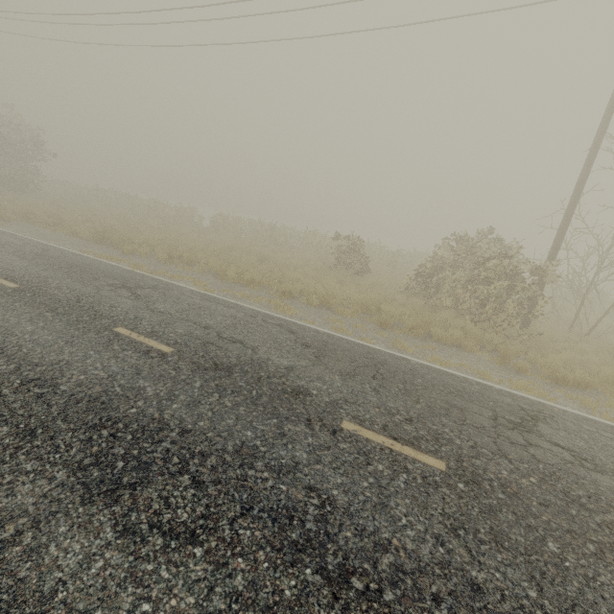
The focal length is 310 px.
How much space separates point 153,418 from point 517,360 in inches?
390

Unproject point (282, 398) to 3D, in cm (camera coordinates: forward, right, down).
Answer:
(506, -40, 151)

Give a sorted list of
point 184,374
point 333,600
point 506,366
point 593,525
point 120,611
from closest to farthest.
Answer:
point 120,611
point 333,600
point 593,525
point 184,374
point 506,366

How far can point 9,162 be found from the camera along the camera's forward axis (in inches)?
955

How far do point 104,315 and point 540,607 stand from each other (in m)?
8.21

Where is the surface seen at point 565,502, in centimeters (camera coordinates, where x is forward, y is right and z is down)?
(398, 336, 253)

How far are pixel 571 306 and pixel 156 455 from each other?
2334 cm

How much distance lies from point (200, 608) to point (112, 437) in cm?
222

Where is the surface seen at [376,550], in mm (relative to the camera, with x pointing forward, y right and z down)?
(3035, 688, 2404)

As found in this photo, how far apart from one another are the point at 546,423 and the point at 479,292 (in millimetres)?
6182

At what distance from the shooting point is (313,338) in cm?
777

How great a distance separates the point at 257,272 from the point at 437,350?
8.12 m

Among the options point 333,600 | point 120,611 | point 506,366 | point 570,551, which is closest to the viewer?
point 120,611

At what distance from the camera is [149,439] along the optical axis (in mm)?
3855

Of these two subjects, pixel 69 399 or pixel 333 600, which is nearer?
pixel 333 600

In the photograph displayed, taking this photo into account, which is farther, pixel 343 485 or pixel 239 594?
pixel 343 485

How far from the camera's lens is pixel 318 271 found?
1528 centimetres

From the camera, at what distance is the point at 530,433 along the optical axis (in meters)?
5.37

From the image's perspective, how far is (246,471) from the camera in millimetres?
3641

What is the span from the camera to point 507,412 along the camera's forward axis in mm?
5953

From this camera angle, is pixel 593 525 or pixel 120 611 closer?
pixel 120 611

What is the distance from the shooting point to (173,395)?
469 centimetres

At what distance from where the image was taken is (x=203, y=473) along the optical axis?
3.54m
